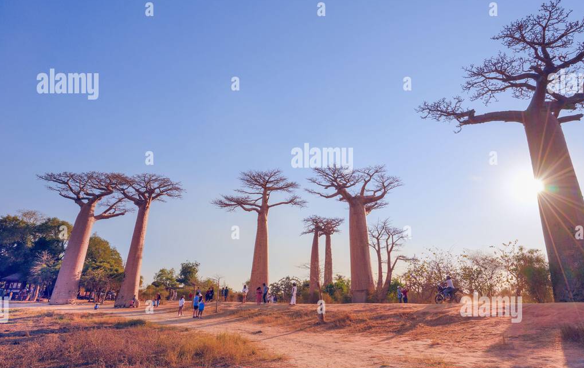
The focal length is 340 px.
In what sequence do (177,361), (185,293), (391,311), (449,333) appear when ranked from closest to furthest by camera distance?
(177,361) < (449,333) < (391,311) < (185,293)

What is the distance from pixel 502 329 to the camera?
28.0 feet

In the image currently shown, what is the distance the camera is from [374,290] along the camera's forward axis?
23129mm

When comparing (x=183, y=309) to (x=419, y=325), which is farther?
(x=183, y=309)

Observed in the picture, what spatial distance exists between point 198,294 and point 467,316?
47.0 ft

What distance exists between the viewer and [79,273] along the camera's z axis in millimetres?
31770

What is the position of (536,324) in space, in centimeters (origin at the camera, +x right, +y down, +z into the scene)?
(635, 364, 836)

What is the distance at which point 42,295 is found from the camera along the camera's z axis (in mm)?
39314

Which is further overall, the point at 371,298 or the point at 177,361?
the point at 371,298

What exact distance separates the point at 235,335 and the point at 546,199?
1244 cm

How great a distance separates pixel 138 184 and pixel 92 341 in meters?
25.4

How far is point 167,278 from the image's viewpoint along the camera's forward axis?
4853cm

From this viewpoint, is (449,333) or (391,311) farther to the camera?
(391,311)

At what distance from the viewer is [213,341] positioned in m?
8.21

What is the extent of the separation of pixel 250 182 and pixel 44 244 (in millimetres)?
28586

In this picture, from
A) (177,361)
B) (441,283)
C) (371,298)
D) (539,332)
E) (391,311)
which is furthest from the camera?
(371,298)

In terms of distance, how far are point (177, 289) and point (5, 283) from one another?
17.9 metres

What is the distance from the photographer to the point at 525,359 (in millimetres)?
5797

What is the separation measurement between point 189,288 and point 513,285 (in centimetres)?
3376

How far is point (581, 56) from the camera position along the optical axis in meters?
12.4

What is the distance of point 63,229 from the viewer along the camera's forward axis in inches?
1855

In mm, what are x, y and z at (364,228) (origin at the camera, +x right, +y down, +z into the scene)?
(5441, 3289, 25154)

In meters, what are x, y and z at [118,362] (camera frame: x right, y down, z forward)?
(-3.03, 3.17, 6.38)
